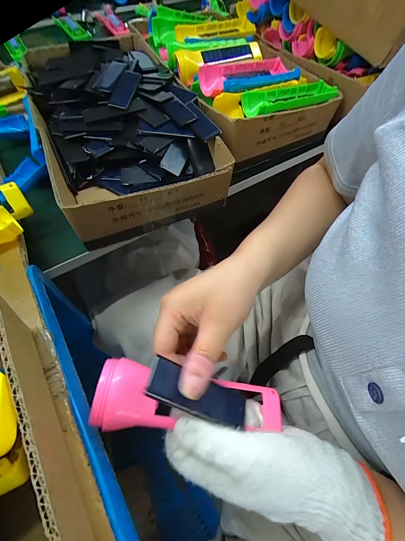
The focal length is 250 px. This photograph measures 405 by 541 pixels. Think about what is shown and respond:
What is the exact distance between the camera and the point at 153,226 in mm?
349

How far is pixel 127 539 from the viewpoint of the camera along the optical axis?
6.52 inches

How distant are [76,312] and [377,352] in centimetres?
36.6

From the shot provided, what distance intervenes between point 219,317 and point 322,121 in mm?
414

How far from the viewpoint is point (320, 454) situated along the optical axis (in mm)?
183

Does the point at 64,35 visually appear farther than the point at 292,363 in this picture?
Yes

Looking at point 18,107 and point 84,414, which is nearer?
point 84,414

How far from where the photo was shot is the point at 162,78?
416mm

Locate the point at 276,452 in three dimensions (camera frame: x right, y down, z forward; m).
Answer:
(0.050, 0.123, 0.172)

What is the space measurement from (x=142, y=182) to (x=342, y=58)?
0.406 m

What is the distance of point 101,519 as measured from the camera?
6.51 inches

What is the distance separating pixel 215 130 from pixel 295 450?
36.5 cm

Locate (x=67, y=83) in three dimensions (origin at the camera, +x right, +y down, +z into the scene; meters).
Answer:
(-0.209, -0.290, 0.394)

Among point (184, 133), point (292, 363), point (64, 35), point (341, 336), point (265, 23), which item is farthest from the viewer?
point (64, 35)

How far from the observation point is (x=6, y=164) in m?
0.443

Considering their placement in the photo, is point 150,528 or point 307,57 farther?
point 150,528

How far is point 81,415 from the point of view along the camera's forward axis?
0.200m

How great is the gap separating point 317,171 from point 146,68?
1.152 feet

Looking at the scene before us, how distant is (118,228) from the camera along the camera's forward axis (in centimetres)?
32.1

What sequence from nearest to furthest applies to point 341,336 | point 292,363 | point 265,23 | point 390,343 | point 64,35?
1. point 390,343
2. point 341,336
3. point 292,363
4. point 265,23
5. point 64,35

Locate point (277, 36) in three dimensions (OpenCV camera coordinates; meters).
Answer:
(0.156, -0.487, 0.530)

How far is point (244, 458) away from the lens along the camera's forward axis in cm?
16.9

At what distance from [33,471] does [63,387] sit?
0.301 feet
